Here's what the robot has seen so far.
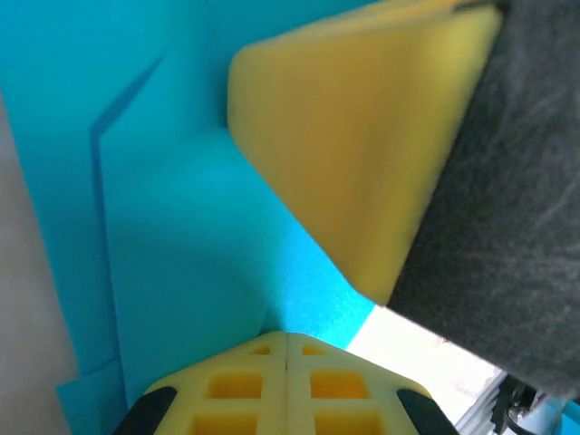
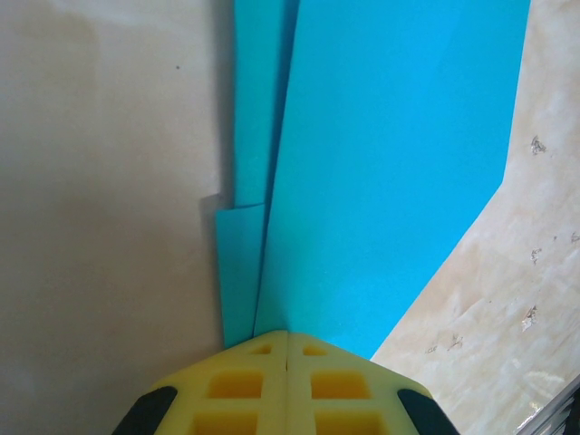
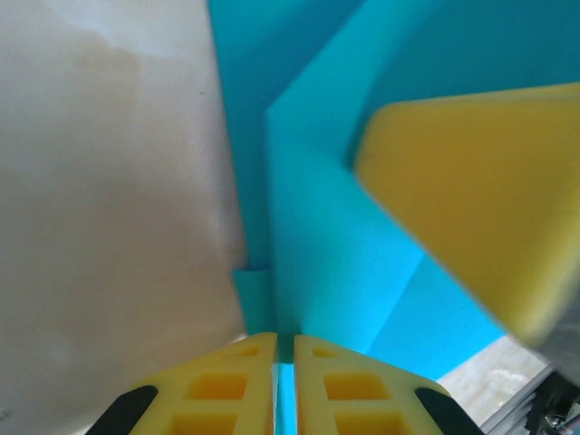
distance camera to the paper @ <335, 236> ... 83 mm
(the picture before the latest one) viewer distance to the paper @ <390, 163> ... 86 mm
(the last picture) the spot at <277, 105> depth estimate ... 68 mm
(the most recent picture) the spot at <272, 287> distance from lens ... 84 mm
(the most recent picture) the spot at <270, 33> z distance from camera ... 66 mm
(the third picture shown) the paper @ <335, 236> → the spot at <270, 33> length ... 45 mm
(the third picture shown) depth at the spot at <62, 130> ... 62 mm
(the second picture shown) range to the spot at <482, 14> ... 88 mm
